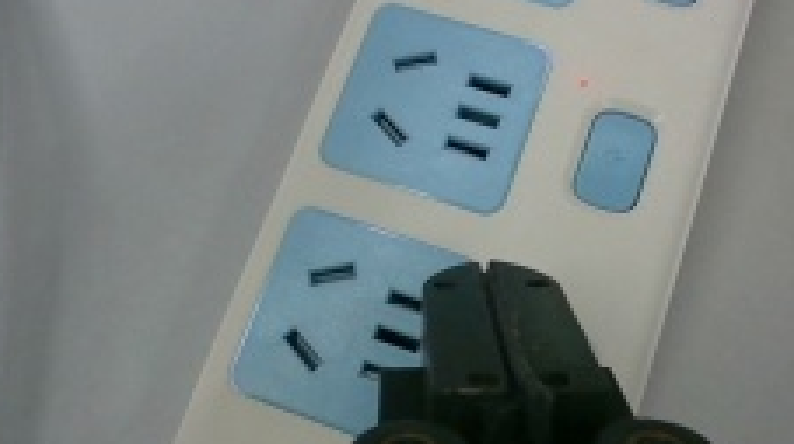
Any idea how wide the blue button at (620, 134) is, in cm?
Measured across, the blue button at (620, 134) comes to 1.1 cm.
